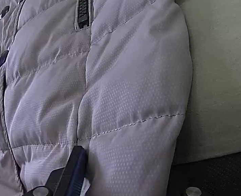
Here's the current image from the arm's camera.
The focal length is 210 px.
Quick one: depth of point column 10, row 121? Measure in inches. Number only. 7.2
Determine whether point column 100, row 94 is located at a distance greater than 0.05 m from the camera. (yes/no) yes
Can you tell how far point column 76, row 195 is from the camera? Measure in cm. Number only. 8.8
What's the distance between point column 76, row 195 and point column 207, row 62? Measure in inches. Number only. 3.7
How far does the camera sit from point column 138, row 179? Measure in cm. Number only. 8.8
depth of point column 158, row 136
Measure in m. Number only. 0.094
